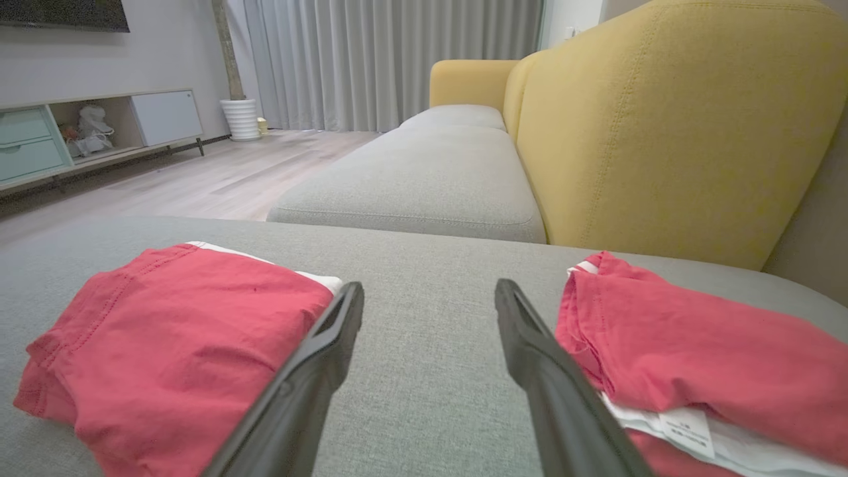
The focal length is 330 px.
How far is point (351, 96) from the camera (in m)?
3.626
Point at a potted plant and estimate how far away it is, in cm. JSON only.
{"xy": [240, 106], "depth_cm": 305.5}
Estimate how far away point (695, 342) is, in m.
0.210
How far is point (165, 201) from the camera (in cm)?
166.9
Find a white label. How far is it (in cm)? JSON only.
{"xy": [684, 424], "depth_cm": 16.9}
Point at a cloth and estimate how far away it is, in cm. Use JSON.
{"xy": [163, 350], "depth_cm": 18.7}
